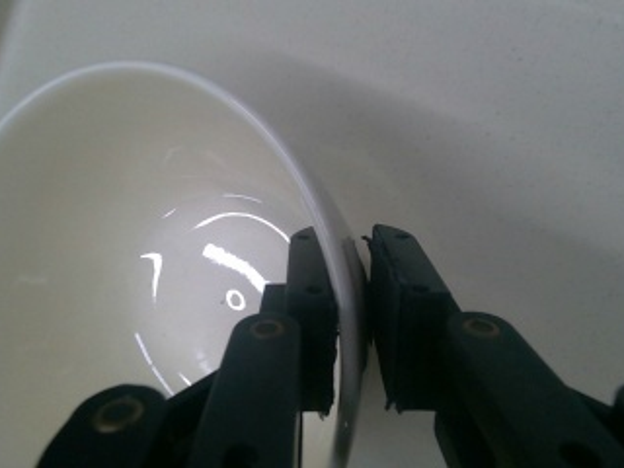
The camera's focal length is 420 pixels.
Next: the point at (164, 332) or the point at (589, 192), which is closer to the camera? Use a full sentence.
Between the point at (164, 332) and the point at (589, 192), the one more in the foreground is the point at (589, 192).

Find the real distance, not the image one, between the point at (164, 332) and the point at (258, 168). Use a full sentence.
The real-world distance between the point at (164, 332) and the point at (258, 168) is approximately 3 inches.

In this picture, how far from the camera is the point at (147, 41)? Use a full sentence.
The depth of the point at (147, 41) is 7 inches.

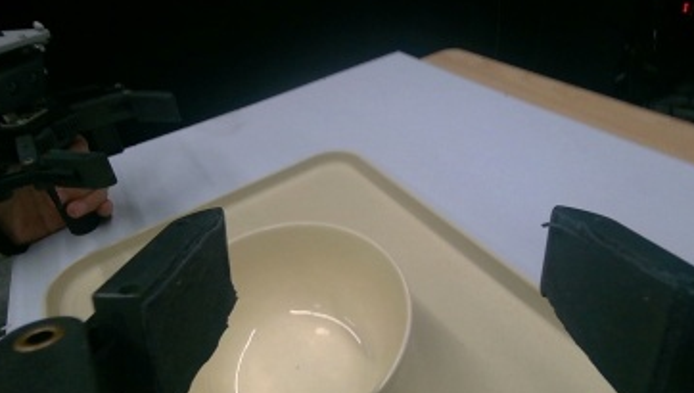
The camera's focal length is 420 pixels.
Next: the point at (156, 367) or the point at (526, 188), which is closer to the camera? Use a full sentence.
Between the point at (156, 367) and the point at (526, 188), the one more in the foreground is the point at (156, 367).

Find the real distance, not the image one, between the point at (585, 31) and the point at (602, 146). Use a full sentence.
The real-world distance between the point at (585, 31) and the point at (602, 146) is approximately 46 inches.

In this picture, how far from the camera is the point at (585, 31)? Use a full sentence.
The depth of the point at (585, 31) is 51 inches.

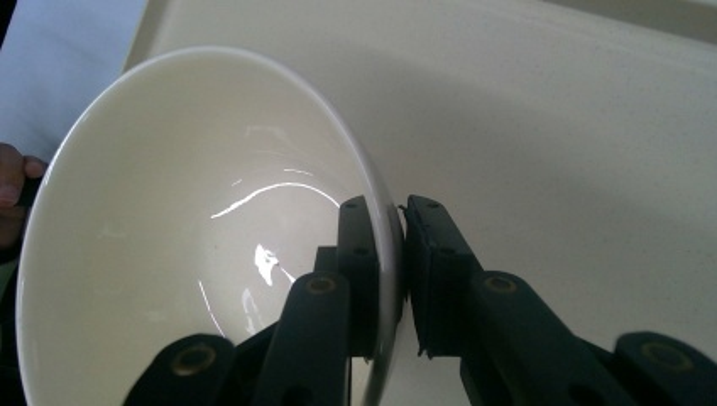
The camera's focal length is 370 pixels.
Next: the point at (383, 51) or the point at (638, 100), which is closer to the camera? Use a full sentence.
Between the point at (383, 51) and the point at (638, 100), the one more in the foreground is the point at (638, 100).

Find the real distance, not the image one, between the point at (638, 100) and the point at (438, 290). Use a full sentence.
The real-world distance between the point at (638, 100) and the point at (438, 290) is approximately 4 inches.

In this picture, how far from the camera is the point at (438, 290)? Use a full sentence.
The depth of the point at (438, 290) is 3 inches.

